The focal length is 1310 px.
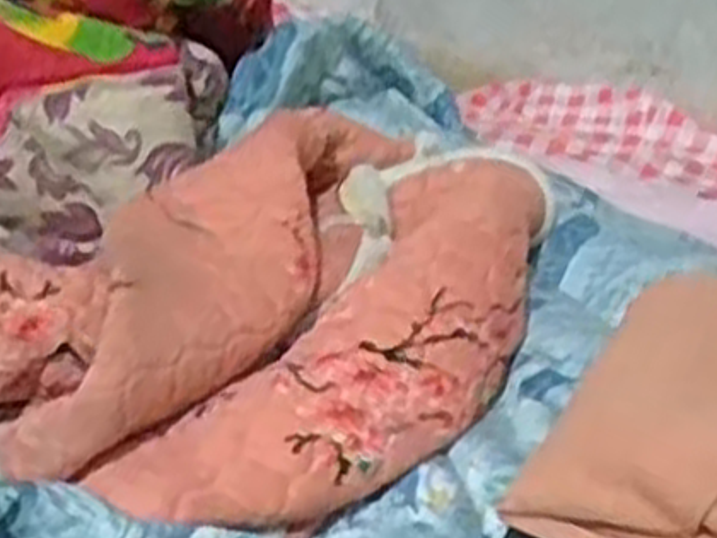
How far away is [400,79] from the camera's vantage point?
1.142 meters

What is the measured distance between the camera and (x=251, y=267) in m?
0.811

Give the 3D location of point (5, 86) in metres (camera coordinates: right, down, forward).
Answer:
(-0.236, -0.122, 0.913)

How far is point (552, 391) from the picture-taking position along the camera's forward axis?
80.8 cm

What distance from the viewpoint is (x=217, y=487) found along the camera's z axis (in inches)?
28.46

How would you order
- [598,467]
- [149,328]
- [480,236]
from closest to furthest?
[598,467]
[149,328]
[480,236]

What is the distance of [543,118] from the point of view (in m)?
1.217

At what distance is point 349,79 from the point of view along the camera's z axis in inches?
45.78

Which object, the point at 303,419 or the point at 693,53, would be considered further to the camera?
the point at 693,53

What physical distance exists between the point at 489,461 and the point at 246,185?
245mm

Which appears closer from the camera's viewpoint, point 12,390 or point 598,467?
point 598,467

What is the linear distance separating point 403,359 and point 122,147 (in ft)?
0.979

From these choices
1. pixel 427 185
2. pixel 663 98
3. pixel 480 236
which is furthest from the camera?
pixel 663 98

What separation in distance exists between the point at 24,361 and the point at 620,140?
630 millimetres

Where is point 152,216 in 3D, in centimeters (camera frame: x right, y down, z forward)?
(-12.9, -3.3, 84.6)

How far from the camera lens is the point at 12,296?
79.4cm

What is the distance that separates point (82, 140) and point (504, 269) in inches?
12.63

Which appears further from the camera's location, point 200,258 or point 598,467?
point 200,258

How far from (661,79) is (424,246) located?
1.767 feet

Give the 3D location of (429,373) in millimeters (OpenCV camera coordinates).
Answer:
(41, 61, 763)

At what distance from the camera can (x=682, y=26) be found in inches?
47.70

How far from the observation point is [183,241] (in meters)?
0.820

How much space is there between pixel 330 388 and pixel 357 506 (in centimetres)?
6.9
